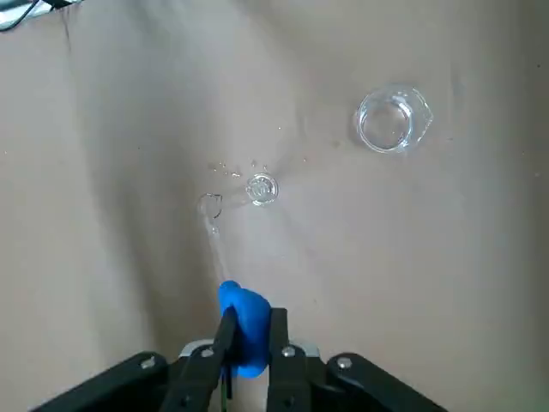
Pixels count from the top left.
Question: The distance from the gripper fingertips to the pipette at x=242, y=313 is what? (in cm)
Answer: I estimate 1.9 cm.

